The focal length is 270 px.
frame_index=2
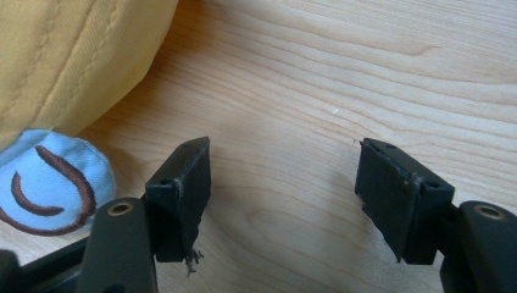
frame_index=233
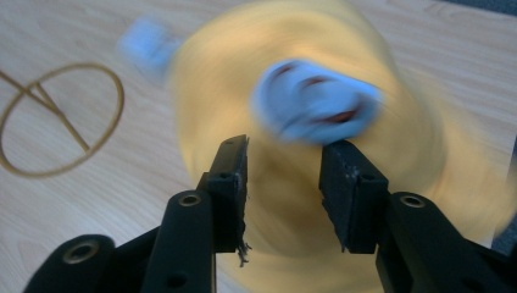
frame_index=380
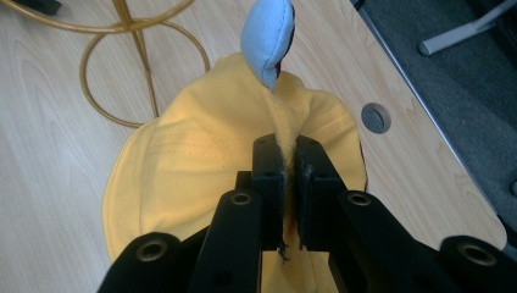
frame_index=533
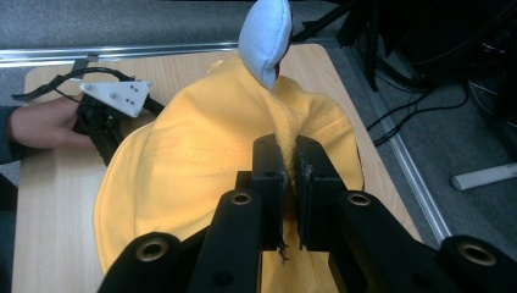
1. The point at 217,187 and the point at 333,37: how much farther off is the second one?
About 1473mm.
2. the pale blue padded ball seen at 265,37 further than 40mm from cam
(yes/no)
Yes.
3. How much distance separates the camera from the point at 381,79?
About 1514mm.
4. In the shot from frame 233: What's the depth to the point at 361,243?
About 80mm.
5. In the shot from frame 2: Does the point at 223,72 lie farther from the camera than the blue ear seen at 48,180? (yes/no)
Yes.
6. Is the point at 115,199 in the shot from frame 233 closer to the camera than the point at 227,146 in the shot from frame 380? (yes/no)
No.
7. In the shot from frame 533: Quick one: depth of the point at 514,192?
About 1339mm.
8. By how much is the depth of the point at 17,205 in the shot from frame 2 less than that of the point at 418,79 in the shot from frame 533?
1466mm.
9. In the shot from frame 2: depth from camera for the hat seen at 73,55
About 64mm.
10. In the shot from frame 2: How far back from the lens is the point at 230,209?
About 105mm.
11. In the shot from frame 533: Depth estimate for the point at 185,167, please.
About 132mm.
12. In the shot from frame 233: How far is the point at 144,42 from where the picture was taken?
About 360mm.
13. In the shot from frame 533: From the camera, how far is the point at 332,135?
About 152mm.
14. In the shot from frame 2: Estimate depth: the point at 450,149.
About 118mm.
